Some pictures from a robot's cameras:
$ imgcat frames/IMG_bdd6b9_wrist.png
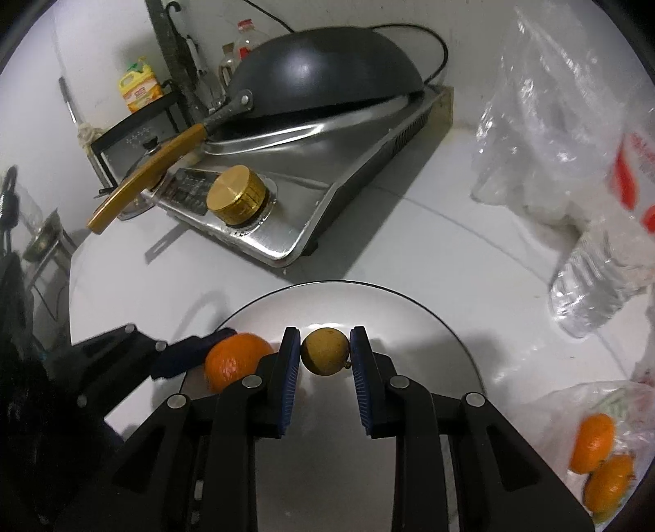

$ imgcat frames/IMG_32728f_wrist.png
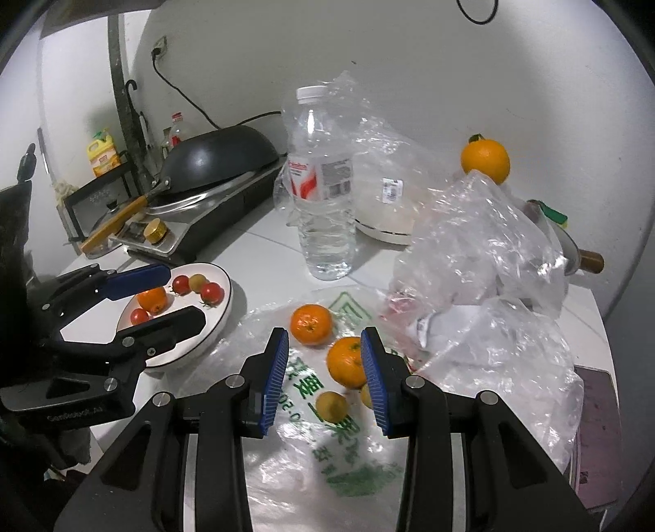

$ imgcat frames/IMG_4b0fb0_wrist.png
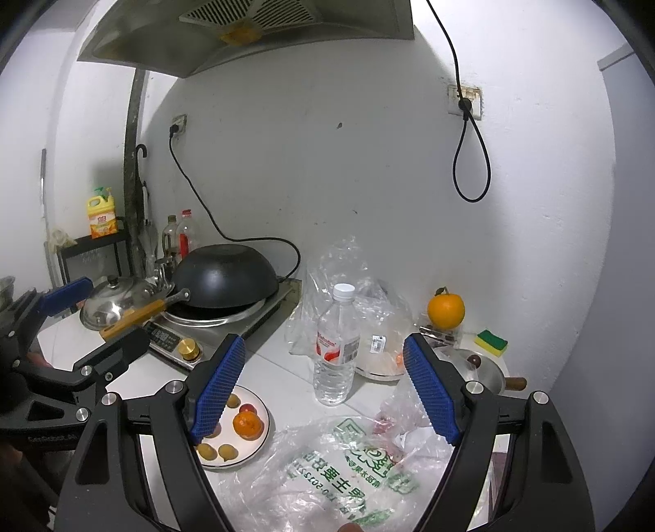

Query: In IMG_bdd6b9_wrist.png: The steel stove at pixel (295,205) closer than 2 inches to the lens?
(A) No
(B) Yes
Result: (A) No
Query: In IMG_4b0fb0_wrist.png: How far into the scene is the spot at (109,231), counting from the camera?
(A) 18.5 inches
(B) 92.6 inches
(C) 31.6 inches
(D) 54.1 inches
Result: (C) 31.6 inches
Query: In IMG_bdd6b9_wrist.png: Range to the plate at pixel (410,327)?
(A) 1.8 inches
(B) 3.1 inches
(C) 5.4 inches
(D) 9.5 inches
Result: (C) 5.4 inches
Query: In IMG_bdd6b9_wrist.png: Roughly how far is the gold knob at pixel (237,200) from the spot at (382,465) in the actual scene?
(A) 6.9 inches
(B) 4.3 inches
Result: (A) 6.9 inches
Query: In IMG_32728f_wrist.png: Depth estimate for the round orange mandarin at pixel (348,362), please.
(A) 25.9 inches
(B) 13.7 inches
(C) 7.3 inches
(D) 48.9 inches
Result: (C) 7.3 inches
